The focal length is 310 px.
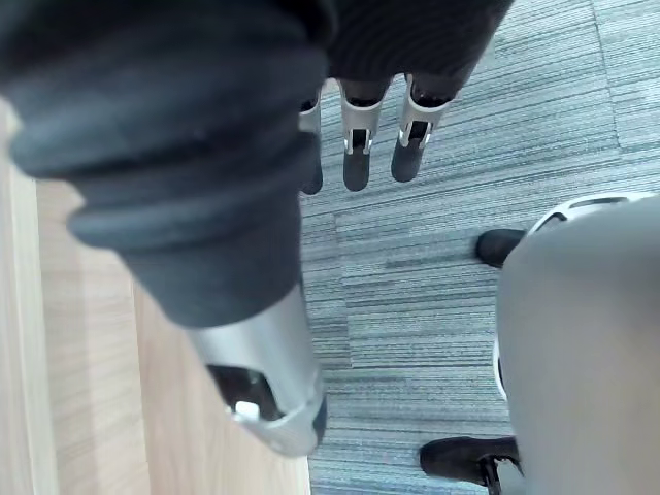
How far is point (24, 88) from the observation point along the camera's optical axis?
4.3 cm

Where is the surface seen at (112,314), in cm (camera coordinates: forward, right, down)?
(64.9, -43.0, 11.6)

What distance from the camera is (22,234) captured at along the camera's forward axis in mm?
239

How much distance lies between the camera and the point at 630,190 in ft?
1.555

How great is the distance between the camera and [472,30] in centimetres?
6.6

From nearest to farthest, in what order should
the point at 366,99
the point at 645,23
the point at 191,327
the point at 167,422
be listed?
the point at 191,327 → the point at 366,99 → the point at 645,23 → the point at 167,422

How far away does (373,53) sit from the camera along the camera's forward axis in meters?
0.071

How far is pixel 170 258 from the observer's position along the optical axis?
0.174 feet

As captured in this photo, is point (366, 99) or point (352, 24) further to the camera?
point (366, 99)

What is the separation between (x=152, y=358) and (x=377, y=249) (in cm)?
53.6

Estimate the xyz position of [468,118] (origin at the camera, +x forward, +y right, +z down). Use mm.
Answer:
(550, 260, -247)

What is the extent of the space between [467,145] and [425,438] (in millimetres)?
532

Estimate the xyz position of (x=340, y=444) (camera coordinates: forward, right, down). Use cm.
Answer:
(62.1, 4.0, 37.1)

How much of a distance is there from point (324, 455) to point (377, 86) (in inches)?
27.30

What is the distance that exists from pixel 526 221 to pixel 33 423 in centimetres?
65.5

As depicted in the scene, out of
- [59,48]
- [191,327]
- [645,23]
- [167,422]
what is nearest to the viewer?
[59,48]

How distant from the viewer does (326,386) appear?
0.634m

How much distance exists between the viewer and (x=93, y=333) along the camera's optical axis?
1.991 feet

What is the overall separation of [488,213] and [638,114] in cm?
25.7

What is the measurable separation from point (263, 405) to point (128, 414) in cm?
75.6

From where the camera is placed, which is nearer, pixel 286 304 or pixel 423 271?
pixel 286 304

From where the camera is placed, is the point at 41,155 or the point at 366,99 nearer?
the point at 41,155

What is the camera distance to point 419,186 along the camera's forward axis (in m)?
0.578
